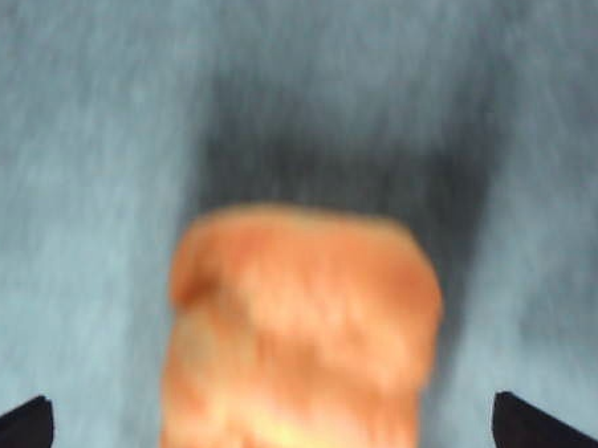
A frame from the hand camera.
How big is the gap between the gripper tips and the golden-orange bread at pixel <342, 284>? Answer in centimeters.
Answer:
Approximately 3.2 cm.
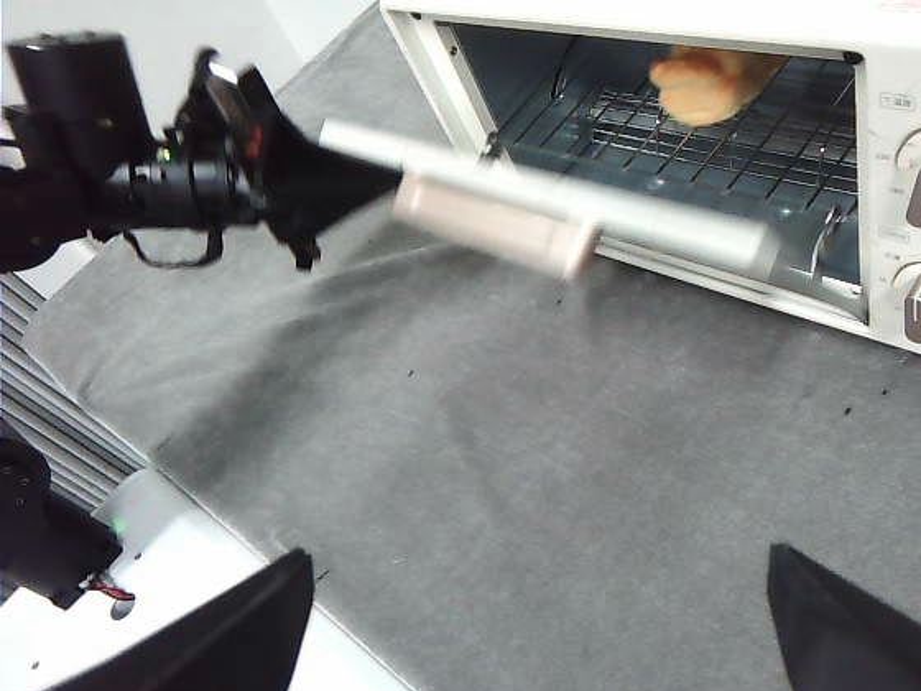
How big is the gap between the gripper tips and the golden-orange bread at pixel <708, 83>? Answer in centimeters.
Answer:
Approximately 33.0 cm.
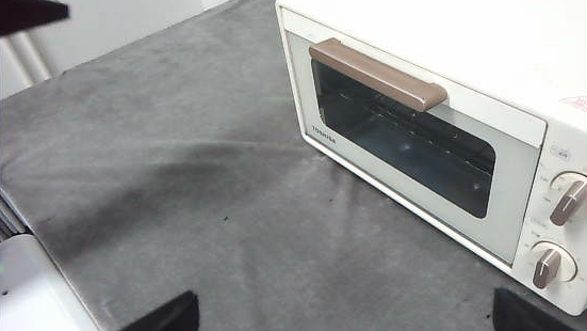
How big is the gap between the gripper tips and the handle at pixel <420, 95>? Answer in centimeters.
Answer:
Approximately 26.0 cm.
